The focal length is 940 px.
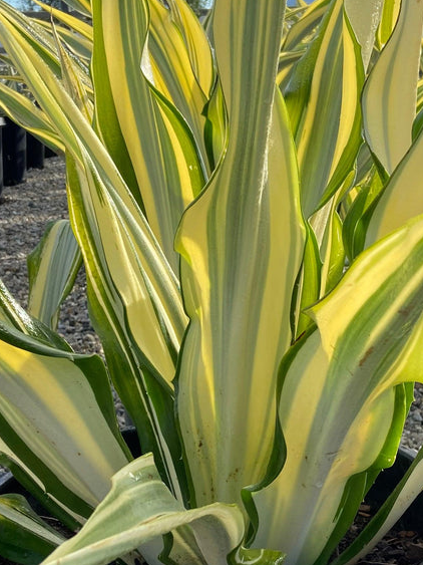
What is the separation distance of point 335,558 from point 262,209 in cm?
32

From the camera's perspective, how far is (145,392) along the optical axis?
65 cm

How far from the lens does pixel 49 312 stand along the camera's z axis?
35.7 inches

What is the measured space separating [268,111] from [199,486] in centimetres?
25

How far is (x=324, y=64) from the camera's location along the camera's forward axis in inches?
29.7

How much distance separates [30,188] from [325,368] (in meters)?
5.25

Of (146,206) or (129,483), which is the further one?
(146,206)

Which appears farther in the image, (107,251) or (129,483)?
(107,251)

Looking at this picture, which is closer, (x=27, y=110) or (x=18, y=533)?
(x=18, y=533)

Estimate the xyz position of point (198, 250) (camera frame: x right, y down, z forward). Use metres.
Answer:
(-0.01, -0.02, 0.54)

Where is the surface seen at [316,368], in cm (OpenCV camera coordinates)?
(6, 5, 52)

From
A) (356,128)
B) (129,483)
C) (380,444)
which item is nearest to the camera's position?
(129,483)

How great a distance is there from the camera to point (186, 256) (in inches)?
21.2

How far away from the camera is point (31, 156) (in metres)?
6.38

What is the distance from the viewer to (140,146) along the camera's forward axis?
2.36 feet

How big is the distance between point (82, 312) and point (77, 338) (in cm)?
27

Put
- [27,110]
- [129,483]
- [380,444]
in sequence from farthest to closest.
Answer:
[27,110], [380,444], [129,483]

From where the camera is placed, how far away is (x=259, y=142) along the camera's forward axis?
53 centimetres

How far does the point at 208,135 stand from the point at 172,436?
0.21 meters

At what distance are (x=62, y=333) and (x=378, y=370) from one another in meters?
2.39

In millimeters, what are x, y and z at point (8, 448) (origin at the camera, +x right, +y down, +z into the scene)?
(-149, 122, 689)

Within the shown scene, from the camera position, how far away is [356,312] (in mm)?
480

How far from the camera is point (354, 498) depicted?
640mm
